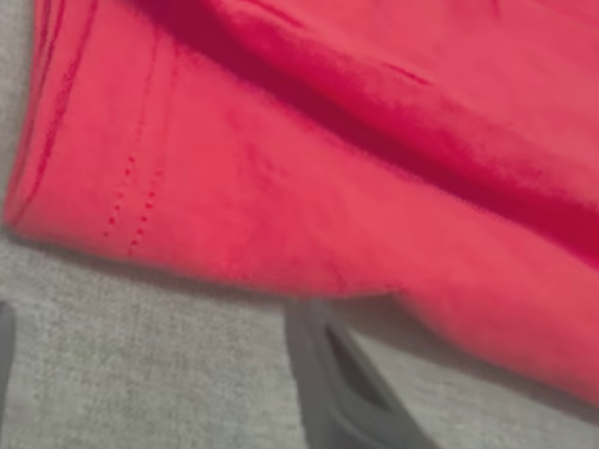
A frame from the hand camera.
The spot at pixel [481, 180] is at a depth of 171 millimetres.
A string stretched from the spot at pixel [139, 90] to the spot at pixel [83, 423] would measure 59 millimetres.
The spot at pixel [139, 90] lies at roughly 122 millimetres from the camera.
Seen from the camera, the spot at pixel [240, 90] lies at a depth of 141 millimetres.
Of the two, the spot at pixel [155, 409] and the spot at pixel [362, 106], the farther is the spot at pixel [362, 106].
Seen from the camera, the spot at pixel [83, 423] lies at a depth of 101 millimetres.
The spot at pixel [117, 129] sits 116 millimetres from the camera.
